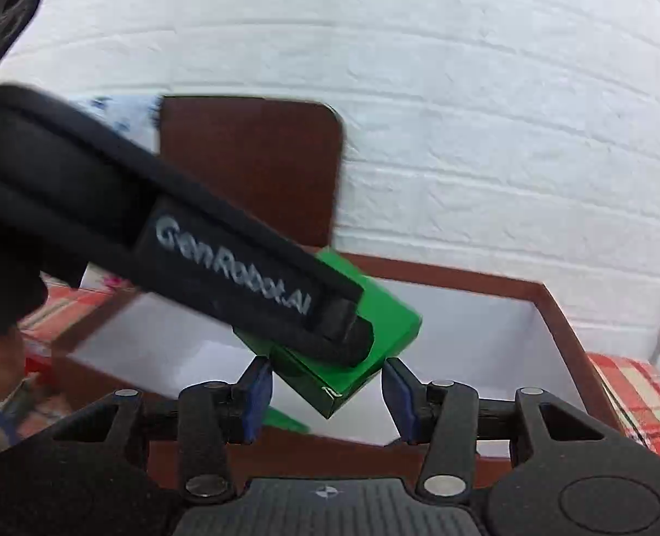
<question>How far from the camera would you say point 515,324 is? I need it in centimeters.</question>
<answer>29.6</answer>
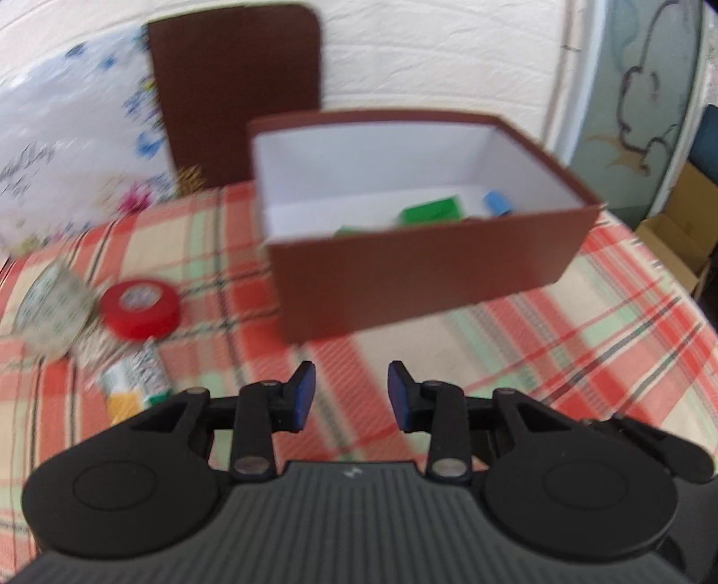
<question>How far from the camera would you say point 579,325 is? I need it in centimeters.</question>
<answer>26.4</answer>
